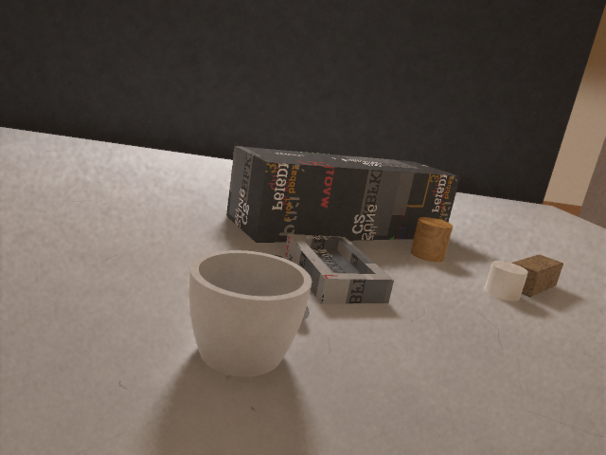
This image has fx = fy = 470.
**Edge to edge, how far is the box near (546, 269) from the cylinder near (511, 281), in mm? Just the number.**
4

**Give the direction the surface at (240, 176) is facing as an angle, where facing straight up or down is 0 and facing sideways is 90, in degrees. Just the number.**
90

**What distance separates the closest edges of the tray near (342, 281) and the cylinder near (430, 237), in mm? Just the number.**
73

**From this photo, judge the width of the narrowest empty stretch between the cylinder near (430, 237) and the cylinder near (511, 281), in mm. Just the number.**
49

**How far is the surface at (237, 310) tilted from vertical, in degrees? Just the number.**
2

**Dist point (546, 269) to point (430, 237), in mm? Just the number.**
89

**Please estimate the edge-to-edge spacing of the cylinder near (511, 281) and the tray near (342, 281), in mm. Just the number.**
92

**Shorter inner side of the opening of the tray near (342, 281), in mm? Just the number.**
30

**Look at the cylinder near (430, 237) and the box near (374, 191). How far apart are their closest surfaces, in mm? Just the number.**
25

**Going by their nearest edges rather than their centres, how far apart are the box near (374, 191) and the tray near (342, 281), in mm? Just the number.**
25

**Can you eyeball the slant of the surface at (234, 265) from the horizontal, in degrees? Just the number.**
87

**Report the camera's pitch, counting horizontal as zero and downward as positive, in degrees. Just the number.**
16

